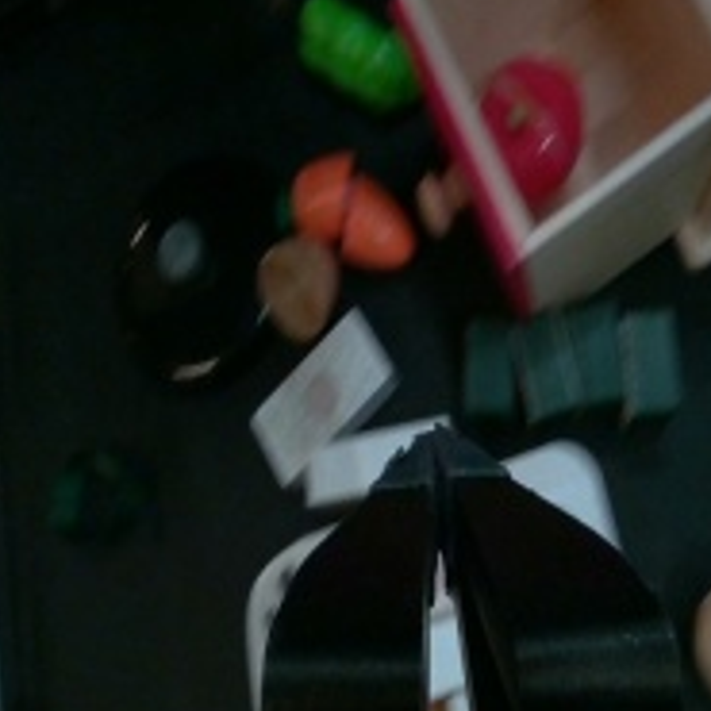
Q1. Estimate the distance that separates the surface at [370, 616] and the surface at [109, 209].
Options: 23.2 inches | 15.8 inches
A1. 15.8 inches

Q2. Is the surface at [90, 490] more distant from the camera than 30 inches?
Options: Yes | No
A2. No

Q3. Tell me the distance from the viewpoint to the surface at [370, 616].
Options: 6.4 inches | 3.0 inches
A3. 3.0 inches

Q4. Please identify which of the surface at [420, 678] and the surface at [109, 209] is nearest the camera.
Options: the surface at [109, 209] | the surface at [420, 678]
A4. the surface at [420, 678]

